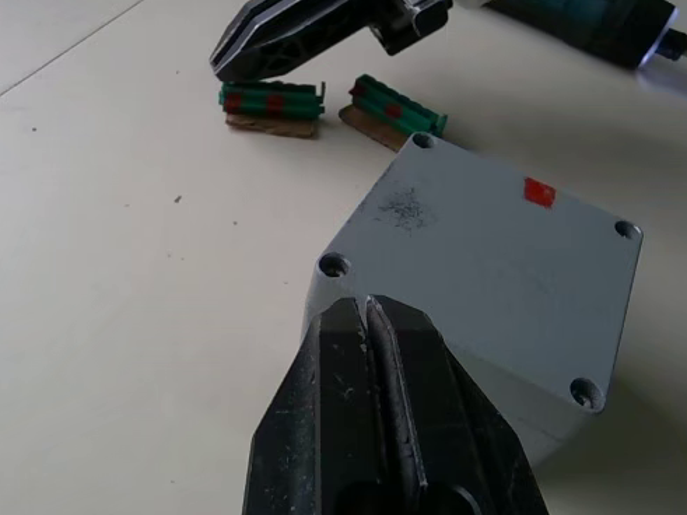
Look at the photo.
- Identify whichever of the spot at pixel (489, 346) and the spot at pixel (35, 214) lies farther from the camera.
Options: the spot at pixel (35, 214) | the spot at pixel (489, 346)
- the spot at pixel (35, 214)
- Can you estimate how far the spot at pixel (360, 262) is from the spot at pixel (489, 346)?
Options: 26.7 cm | 3.9 cm | 14.1 cm | 7.4 cm
- 3.9 cm
- Is the spot at pixel (479, 0) out past 13 cm from the camera?
Options: Yes | No
- Yes
- Camera-to-spot at pixel (360, 262) range?
Options: 14.8 cm | 29.9 cm
- 14.8 cm
- Along the viewing direction, how far away is the spot at pixel (398, 122)?
Options: 6.2 cm | 12.8 cm | 26.2 cm
- 26.2 cm
